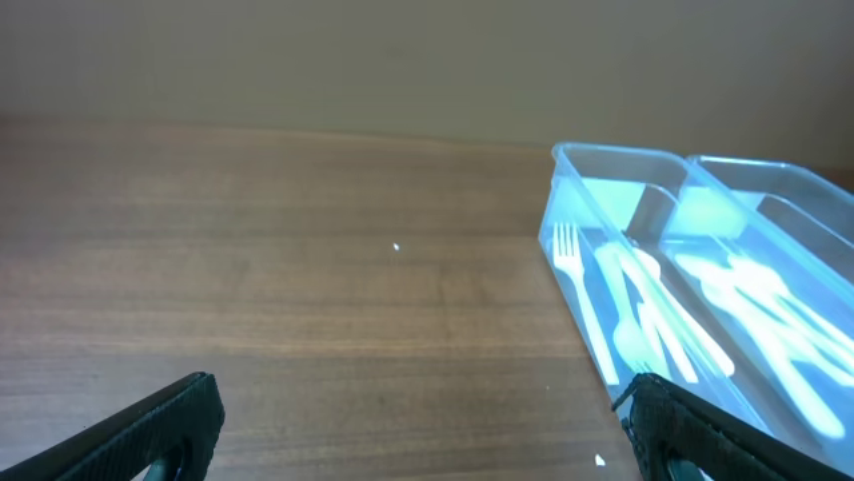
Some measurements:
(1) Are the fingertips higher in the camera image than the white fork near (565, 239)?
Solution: No.
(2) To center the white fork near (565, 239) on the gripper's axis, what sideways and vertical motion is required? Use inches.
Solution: It's 4.9 inches right and 4.0 inches down.
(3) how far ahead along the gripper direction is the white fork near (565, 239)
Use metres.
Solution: 0.287 metres.
